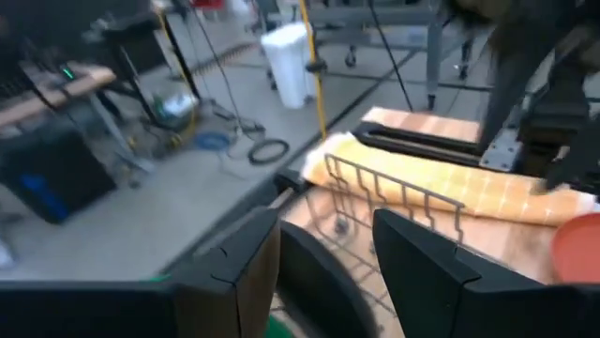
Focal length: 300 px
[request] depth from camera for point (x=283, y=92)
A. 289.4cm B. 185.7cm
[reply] A.
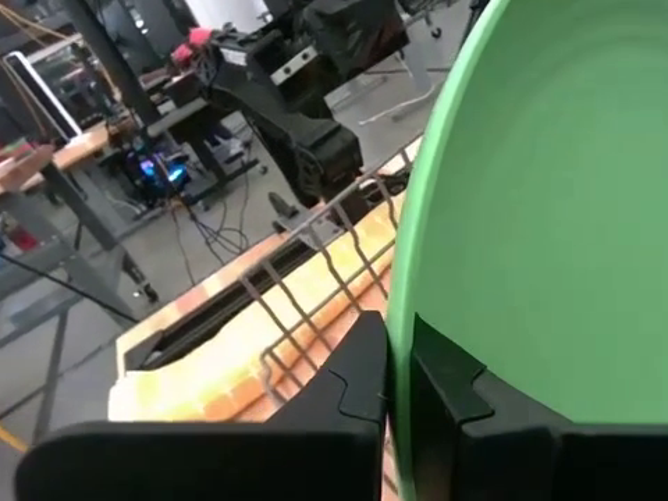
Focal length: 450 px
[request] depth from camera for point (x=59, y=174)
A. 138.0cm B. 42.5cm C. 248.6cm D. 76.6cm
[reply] C.
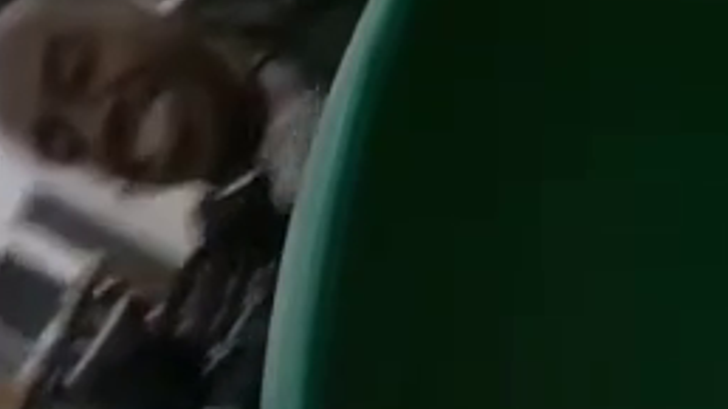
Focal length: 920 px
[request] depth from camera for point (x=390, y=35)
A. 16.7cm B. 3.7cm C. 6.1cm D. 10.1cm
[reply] D.
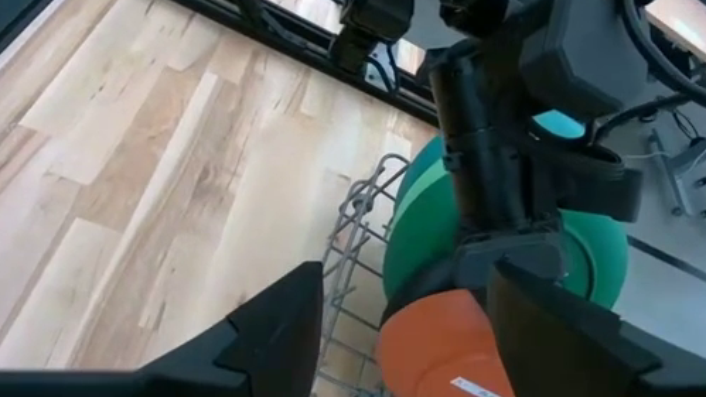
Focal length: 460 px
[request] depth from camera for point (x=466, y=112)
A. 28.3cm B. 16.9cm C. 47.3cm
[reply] A.
